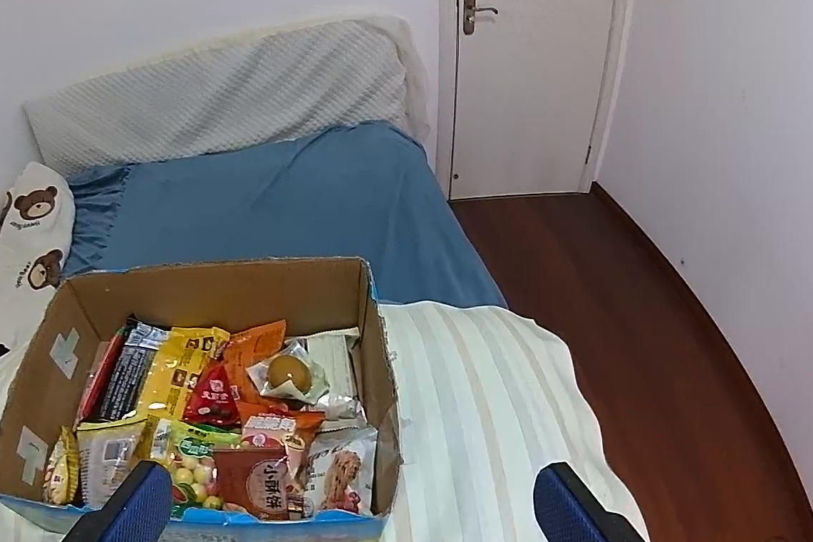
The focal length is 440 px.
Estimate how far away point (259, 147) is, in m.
1.44
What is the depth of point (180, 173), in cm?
136.8
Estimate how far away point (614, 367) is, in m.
1.31
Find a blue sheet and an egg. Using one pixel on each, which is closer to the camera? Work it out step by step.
Blue sheet: pixel (356, 191), depth ~ 121.0 cm
Egg: pixel (285, 367), depth ~ 39.3 cm
Depths: 39.3 < 121.0
Answer: egg
